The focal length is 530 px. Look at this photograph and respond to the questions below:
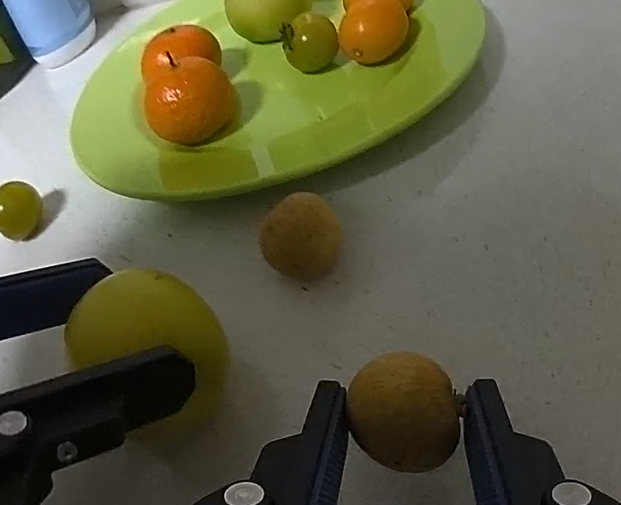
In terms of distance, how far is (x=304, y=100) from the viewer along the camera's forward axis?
0.239 m

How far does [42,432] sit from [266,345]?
8.7cm

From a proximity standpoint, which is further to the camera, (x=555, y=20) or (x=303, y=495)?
(x=555, y=20)

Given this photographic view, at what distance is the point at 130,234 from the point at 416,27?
6.64 inches

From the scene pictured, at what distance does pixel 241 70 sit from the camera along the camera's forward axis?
272 mm

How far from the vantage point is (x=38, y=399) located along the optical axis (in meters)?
0.098

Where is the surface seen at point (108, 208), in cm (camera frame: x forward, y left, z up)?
(23.8, 9.7, 2.0)

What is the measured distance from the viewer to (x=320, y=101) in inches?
9.26

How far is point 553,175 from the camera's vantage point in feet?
0.600

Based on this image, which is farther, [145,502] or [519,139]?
[519,139]

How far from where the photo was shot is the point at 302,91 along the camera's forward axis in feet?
0.804

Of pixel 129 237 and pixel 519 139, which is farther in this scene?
pixel 129 237

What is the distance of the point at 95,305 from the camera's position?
138 millimetres

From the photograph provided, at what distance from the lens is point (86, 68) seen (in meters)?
0.352

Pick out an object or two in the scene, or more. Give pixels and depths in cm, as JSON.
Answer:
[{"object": "small brown fruit", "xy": [405, 412], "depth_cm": 10.5}]

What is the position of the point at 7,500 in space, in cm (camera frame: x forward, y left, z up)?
(7.8, 5.8, -4.4)

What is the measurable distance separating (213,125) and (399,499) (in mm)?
169

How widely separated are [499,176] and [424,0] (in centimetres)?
12.7
